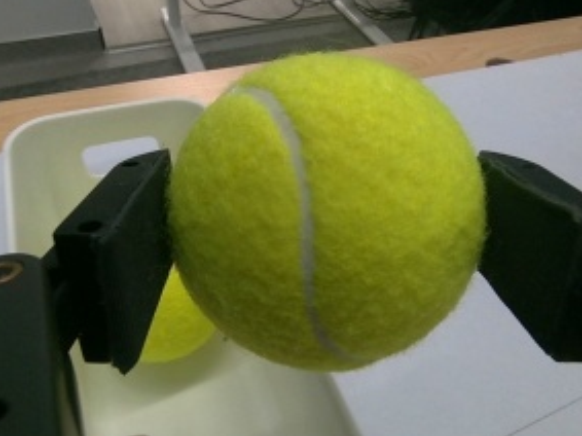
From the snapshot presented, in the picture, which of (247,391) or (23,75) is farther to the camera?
(23,75)

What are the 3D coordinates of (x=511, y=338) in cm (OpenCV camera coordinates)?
(13.1, 7.2, 26.3)

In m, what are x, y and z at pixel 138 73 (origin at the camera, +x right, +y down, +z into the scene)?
(-0.547, -0.522, 1.607)

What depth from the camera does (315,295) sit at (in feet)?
0.26

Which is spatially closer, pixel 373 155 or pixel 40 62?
pixel 373 155

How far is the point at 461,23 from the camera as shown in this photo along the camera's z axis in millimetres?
1811

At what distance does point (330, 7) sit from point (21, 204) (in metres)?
2.17

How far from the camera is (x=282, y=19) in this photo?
1980 millimetres

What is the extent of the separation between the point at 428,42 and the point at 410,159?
1.727 ft

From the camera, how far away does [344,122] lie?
78 mm

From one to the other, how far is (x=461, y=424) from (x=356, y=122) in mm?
207

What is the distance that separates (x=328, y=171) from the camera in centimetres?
7.6

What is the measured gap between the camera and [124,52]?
5.520 feet

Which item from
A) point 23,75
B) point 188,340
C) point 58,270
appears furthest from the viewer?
point 23,75

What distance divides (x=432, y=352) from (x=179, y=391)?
139 millimetres

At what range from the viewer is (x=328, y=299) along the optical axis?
8.0cm

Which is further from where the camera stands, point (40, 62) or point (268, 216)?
point (40, 62)

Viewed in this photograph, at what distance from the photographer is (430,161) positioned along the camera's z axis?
80 millimetres

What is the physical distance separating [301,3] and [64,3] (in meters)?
1.04

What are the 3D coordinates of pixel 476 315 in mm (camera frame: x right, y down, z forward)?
(113, 60, 270)

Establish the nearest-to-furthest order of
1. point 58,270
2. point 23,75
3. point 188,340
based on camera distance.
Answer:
point 58,270 → point 188,340 → point 23,75

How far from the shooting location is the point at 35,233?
0.20m

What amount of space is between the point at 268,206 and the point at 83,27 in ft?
6.07
